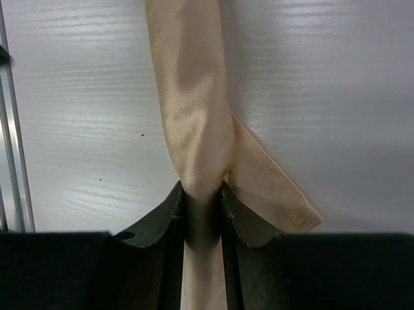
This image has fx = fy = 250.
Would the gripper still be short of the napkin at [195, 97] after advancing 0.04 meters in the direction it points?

No

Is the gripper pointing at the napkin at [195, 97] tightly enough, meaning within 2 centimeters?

No

